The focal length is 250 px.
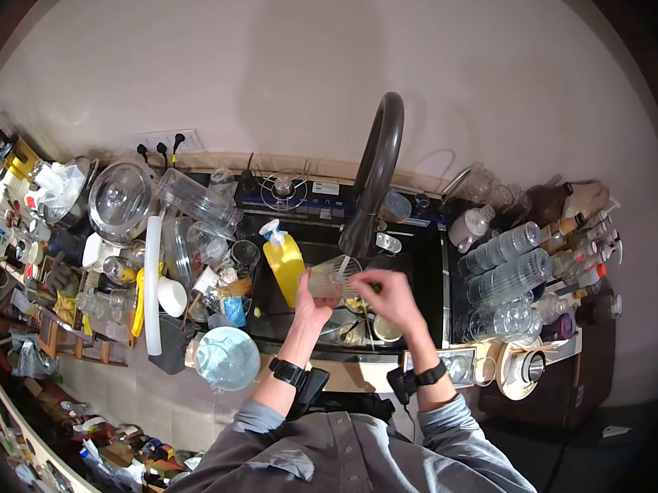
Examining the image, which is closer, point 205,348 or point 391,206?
point 205,348

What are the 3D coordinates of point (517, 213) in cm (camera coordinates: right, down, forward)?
(58.2, -9.5, 61.3)

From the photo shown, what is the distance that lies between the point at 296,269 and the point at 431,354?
0.37m

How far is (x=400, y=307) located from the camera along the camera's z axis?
1.279 feet

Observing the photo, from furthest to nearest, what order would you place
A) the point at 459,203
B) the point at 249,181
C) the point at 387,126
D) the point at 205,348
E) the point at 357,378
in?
the point at 459,203 → the point at 249,181 → the point at 357,378 → the point at 205,348 → the point at 387,126

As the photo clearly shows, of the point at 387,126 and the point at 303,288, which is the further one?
the point at 303,288

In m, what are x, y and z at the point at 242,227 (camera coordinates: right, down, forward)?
(-0.227, -0.049, 0.638)

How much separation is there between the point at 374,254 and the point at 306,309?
0.24m

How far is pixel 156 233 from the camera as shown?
478 millimetres

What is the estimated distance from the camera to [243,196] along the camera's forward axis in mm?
602

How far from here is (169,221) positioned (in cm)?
50.7

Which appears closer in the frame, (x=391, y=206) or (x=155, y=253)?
(x=155, y=253)

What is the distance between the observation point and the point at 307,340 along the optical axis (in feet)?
1.37

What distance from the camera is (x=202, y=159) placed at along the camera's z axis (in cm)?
61.9

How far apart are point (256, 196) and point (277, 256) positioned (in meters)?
0.16

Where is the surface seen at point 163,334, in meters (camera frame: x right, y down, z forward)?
(-0.373, 0.204, 0.459)

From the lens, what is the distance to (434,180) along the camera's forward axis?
66.6 centimetres

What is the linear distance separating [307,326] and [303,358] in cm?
5.9

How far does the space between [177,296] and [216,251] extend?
6.53 inches

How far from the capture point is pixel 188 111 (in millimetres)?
464

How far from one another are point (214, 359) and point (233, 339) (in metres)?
0.06

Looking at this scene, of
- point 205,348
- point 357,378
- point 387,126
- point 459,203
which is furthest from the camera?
point 459,203

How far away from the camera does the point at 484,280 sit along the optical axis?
51.1 centimetres
